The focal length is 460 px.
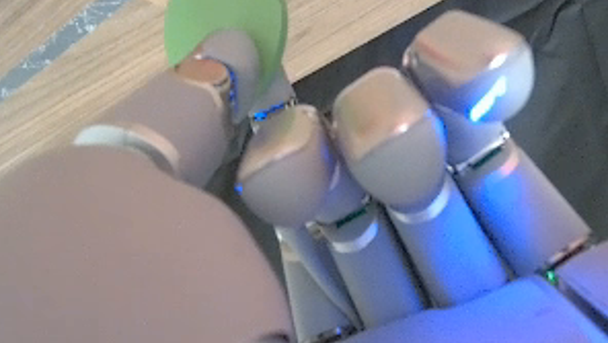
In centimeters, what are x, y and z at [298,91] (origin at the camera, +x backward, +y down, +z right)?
(-57.8, -9.0, -0.3)

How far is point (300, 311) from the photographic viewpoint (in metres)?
0.11

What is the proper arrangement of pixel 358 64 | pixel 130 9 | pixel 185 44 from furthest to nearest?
pixel 358 64 > pixel 130 9 > pixel 185 44

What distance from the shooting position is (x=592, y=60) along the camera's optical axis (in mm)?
437

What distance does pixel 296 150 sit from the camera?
8.1cm

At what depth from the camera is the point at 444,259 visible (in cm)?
8.8

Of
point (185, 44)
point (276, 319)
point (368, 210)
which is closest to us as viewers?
point (276, 319)

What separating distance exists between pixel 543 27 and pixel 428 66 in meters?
0.46

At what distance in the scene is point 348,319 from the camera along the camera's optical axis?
105 mm

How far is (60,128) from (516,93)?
1.690ft

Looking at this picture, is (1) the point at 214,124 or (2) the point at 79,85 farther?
(2) the point at 79,85

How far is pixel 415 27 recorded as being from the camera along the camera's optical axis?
0.51m

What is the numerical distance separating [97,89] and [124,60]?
0.05m

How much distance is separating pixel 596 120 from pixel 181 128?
0.47 metres

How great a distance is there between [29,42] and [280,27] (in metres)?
0.32

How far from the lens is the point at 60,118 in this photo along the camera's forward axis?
19.09 inches

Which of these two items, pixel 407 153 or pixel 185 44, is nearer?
pixel 407 153

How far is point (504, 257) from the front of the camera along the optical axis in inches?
3.52

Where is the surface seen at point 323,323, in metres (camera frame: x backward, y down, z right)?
(-0.106, 0.033, 0.005)

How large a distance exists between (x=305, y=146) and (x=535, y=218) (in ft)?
0.15

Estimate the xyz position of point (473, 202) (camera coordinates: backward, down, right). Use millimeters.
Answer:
(-92, 6, 35)

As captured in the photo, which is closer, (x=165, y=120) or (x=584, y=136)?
(x=165, y=120)

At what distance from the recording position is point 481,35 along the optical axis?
0.261ft
